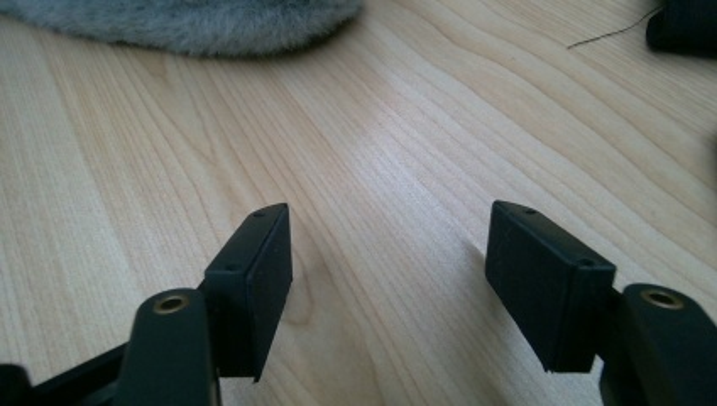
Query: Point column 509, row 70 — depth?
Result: 0.144m
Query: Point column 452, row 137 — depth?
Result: 0.130m
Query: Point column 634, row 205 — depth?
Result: 0.115m
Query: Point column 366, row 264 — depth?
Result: 0.110m
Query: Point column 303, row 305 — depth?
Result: 0.105m
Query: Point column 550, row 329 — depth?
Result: 0.068m
